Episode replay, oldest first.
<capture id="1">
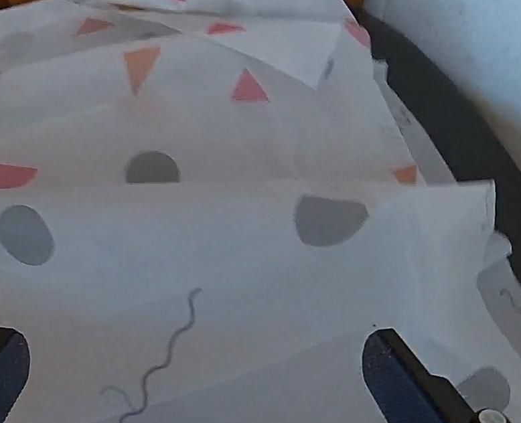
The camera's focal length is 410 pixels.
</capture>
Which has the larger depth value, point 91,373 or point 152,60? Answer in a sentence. Measured from the camera, the farther of point 91,373 and point 152,60 is point 152,60.
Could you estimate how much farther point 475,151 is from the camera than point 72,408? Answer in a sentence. The offset in depth of point 475,151 relative to point 72,408 is 14.4 cm.
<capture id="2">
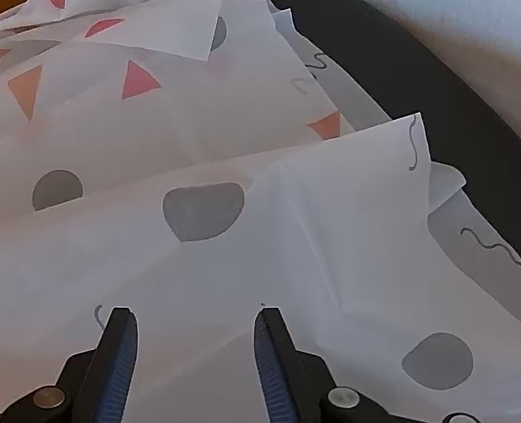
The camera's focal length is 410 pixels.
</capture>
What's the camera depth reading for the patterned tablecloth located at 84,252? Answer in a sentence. The distance from the camera to the patterned tablecloth located at 84,252 comes out to 15.4 cm.
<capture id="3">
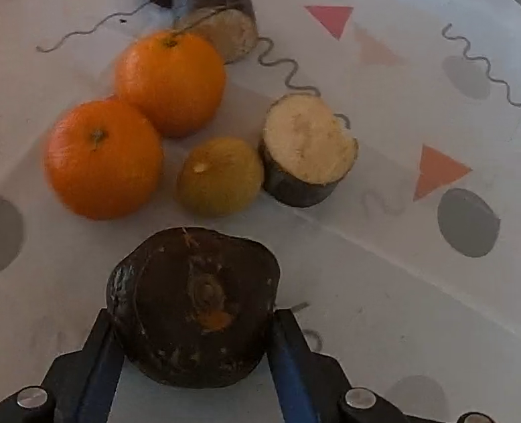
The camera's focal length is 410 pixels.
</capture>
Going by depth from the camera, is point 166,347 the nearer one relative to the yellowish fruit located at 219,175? Yep
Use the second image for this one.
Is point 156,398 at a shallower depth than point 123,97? Yep
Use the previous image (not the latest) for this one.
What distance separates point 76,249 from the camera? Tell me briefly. Point 76,249 lies at roughly 15.3 cm from the camera.
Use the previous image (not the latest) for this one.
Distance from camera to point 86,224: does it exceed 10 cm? Yep
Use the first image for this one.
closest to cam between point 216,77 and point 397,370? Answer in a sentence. Looking at point 216,77 and point 397,370, the camera sits closer to point 397,370.
